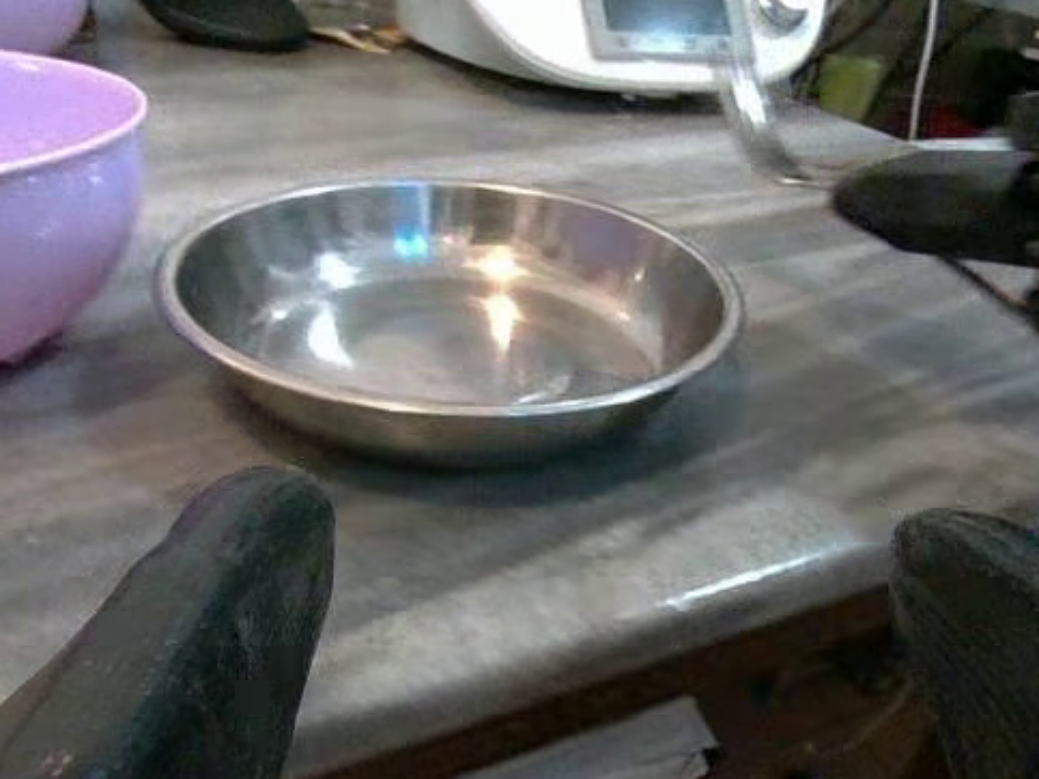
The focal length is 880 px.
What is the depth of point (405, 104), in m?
0.527
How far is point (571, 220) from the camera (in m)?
0.298
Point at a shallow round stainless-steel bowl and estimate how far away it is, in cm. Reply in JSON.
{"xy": [450, 323], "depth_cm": 27.8}
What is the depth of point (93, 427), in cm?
22.3
